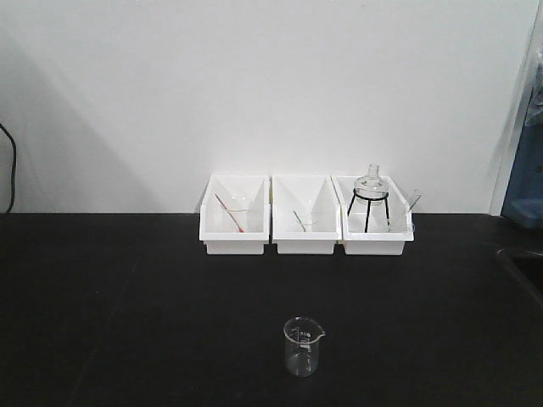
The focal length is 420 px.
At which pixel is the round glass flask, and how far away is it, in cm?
(372, 190), 96.7 cm
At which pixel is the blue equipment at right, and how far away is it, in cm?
(523, 203), 109.3 cm
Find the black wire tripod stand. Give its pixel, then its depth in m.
(384, 197), 1.045 m
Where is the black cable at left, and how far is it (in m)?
(2, 126), 1.034 m
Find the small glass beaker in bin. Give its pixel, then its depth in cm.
(238, 204), 111.4 cm
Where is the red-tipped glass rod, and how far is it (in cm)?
(239, 227), 106.3 cm
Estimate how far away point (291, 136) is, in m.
1.068
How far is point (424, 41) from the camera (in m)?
0.978
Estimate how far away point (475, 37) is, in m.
0.972
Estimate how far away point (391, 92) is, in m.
1.028
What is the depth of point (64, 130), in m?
1.061
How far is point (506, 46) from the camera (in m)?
0.972
